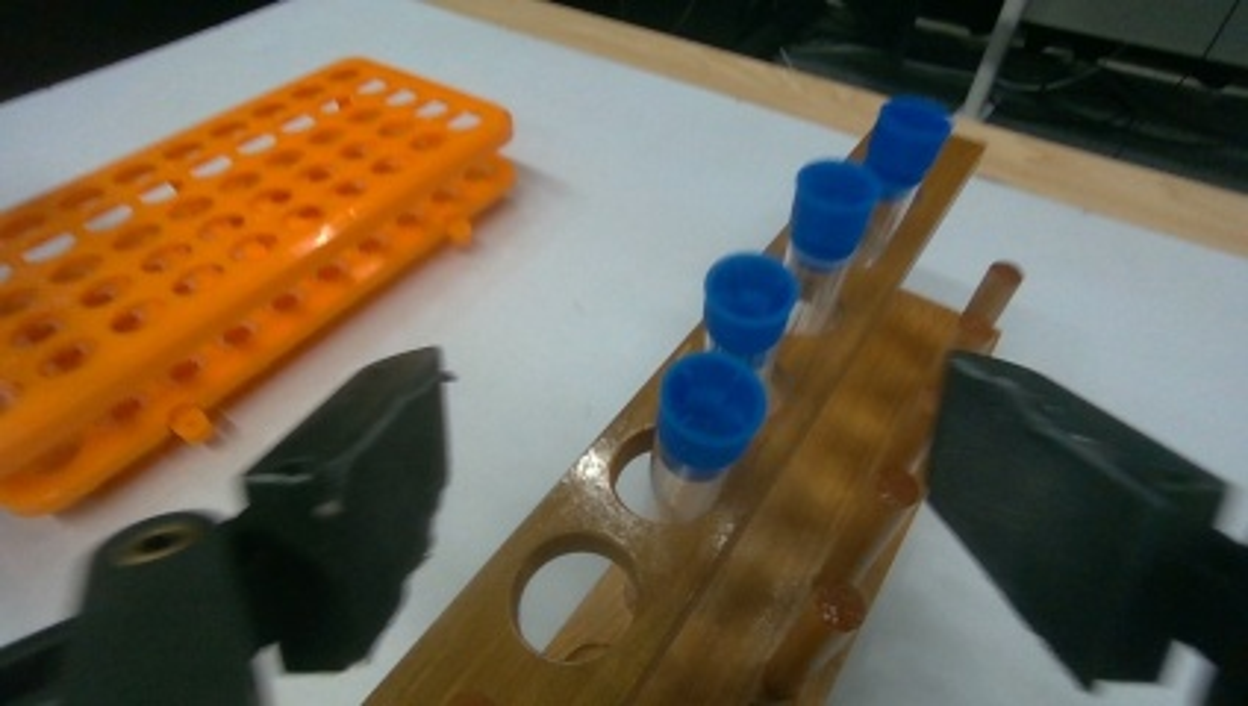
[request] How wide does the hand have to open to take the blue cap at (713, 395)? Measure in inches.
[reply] Approximately 0.7 inches
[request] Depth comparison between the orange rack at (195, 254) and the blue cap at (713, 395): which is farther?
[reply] The orange rack
